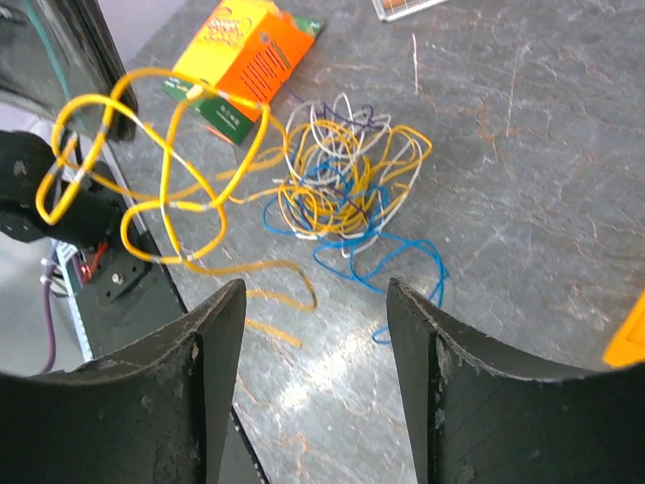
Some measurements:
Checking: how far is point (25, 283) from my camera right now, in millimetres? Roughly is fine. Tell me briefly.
Depth: 498 mm.
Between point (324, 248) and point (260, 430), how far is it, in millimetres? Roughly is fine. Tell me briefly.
Around 153 mm, point to point.
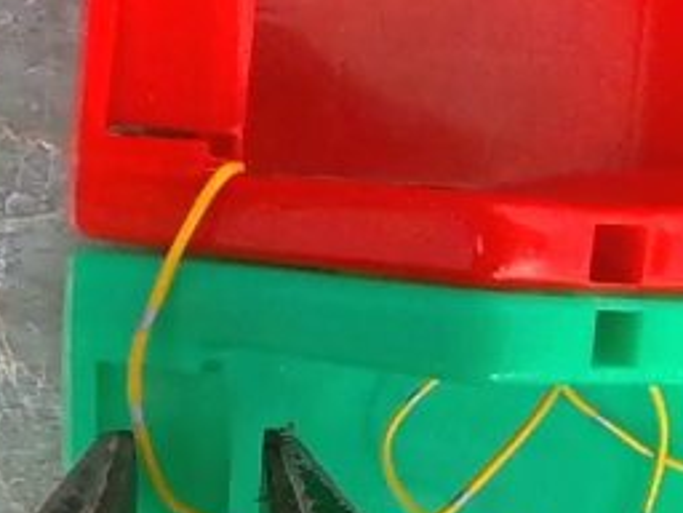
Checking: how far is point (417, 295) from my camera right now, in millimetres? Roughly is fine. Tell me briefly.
Depth: 122 mm.
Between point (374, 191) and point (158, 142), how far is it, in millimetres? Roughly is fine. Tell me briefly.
Around 32 mm, point to point.
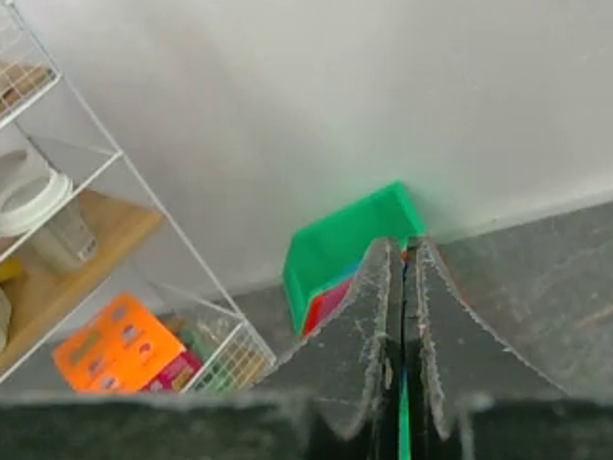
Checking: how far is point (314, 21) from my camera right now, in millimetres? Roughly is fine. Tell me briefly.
Depth: 759 mm.
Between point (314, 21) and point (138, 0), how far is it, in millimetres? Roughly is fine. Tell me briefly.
Around 179 mm, point to point.
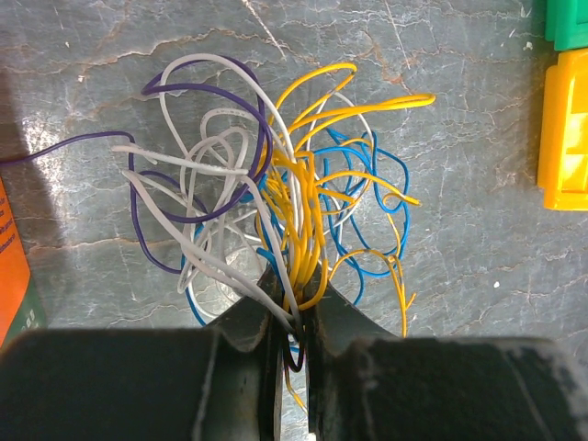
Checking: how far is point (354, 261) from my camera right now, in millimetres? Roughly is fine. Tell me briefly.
Depth: 247 mm.
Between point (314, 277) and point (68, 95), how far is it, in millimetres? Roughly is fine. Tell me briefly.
Around 140 mm, point to point.
